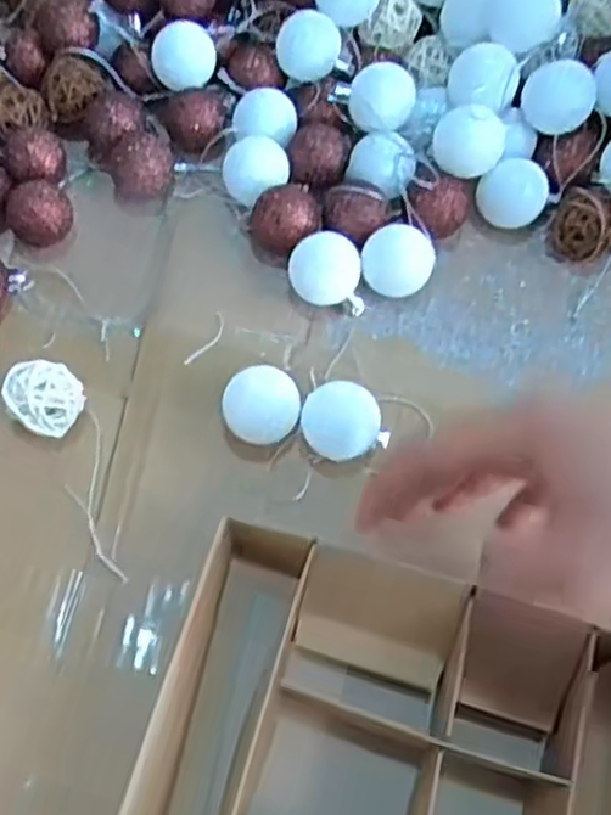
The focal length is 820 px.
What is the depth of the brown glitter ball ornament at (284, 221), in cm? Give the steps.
Opposite edges: (254, 244), (311, 193)
Actual span ≈ 4.3 cm
Apparent span = √((311 - 254)² + (244 - 193)²) = 76 px
Depth = focal length × actual span / apparent span = 820 × 4.3 / 76 = 46.4 cm
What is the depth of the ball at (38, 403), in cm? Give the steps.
Opposite edges: (1, 397), (86, 397)
Actual span ≈ 4.4 cm
Apparent span = 86 - 1 = 85 px
Depth = focal length × actual span / apparent span = 820 × 4.4 / 85 = 42.4 cm
